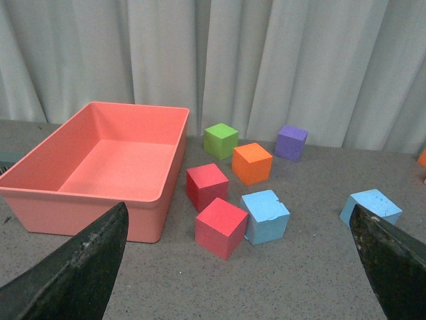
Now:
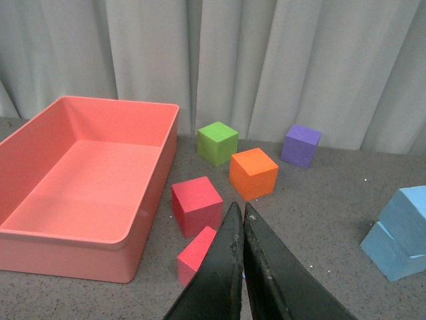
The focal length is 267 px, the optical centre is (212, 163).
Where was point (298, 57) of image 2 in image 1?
[286, 69]
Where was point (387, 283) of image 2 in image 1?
hidden
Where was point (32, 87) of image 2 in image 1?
[60, 96]
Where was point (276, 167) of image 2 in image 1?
[271, 156]
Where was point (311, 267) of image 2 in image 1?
[300, 232]
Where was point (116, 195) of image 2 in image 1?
[138, 182]
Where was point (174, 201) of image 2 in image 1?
[188, 183]
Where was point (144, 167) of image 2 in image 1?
[159, 160]
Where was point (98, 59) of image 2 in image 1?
[120, 71]
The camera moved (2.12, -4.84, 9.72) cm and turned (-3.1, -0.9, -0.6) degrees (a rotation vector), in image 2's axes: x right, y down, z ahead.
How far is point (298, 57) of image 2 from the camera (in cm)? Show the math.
Same point in image 1: (286, 69)
Lens distortion: small
Corrected for the turn = (286, 69) rotated by (3.1, 0.9, 0.6) degrees = (293, 53)
Disparity in x = 293 - 298 = -5 px, too small to triangulate
Estimated depth: about 49.9 cm
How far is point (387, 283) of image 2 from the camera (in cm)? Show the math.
Same point in image 1: hidden, so can't triangulate
Estimated depth: about 35.7 cm
